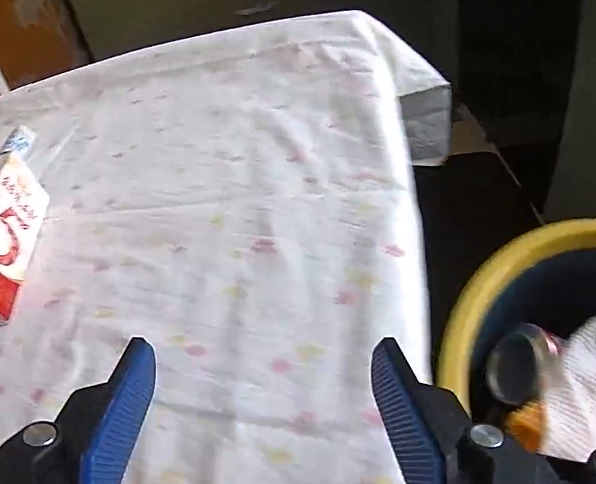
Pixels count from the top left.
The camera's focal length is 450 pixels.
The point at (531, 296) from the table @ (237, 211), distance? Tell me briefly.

About 203 mm.

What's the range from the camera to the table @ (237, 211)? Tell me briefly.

Its depth is about 259 mm.

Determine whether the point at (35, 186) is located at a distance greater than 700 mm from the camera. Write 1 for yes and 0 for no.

0

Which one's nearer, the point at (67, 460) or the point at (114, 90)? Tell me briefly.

I'd say the point at (67, 460).

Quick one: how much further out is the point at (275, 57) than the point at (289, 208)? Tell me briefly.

The point at (275, 57) sits 122 mm further back.

